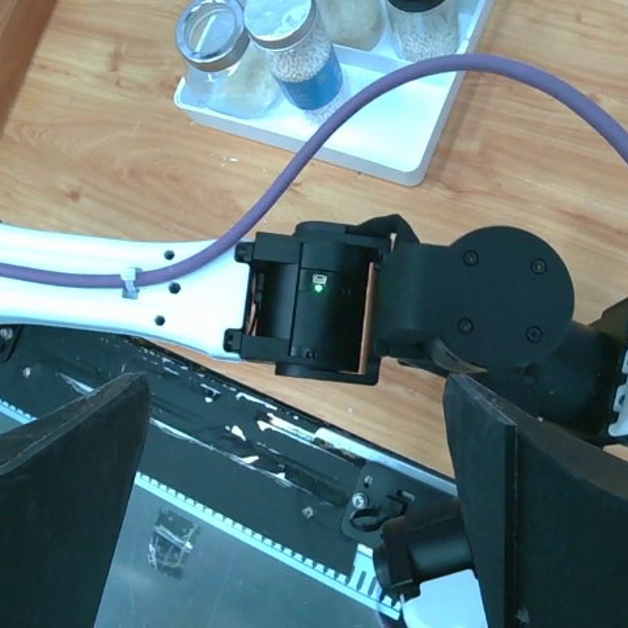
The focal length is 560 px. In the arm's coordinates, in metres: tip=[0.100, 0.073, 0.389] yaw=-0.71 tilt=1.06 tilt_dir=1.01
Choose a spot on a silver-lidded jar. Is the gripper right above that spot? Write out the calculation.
Silver-lidded jar: at (285, 26)
Going straight down, the gripper lands at: (417, 403)
Gap right in the picture ≈ -0.078 m
Gap up in the picture ≈ 0.282 m
Picture right, in the arm's axes = (cos(yaw), sin(yaw)) = (cos(-0.71), sin(-0.71)) = (0.758, -0.652)
Picture up, in the arm's axes = (-sin(yaw), cos(yaw)) = (0.652, 0.758)
Move = gap right · picture right + gap up · picture up = -0.078 · (0.758, -0.652) + 0.282 · (0.652, 0.758) = (0.125, 0.265) m
Goal = tip + move = (0.100, 0.073) + (0.125, 0.265) = (0.225, 0.338) m
Length of the move = √(0.125² + 0.265²) = 0.293 m
Lined up (within 0.02 m)? 0.293 ≥ 0.02, so no
